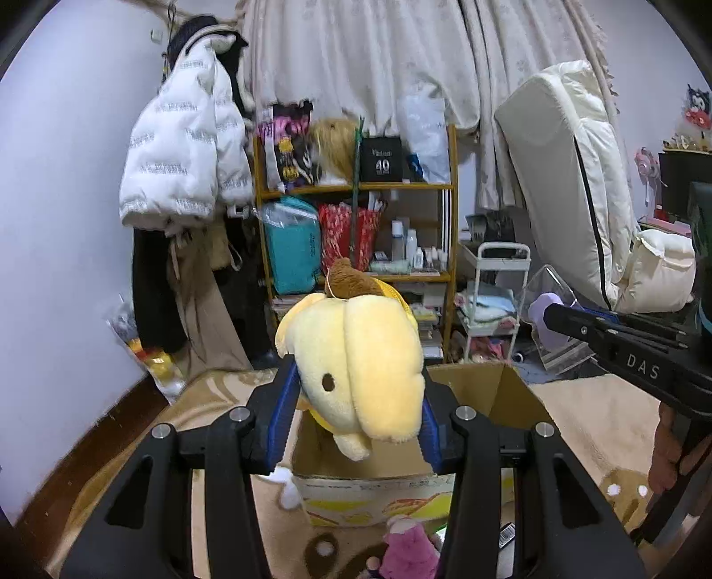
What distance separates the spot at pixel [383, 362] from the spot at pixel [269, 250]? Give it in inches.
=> 35.6 inches
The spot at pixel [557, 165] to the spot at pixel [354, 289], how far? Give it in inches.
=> 32.5 inches
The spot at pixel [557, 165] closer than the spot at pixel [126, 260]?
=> yes
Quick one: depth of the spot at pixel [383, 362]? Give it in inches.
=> 3.4 inches
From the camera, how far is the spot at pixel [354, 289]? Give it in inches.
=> 4.7 inches
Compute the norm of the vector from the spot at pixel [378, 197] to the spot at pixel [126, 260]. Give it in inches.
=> 40.3 inches
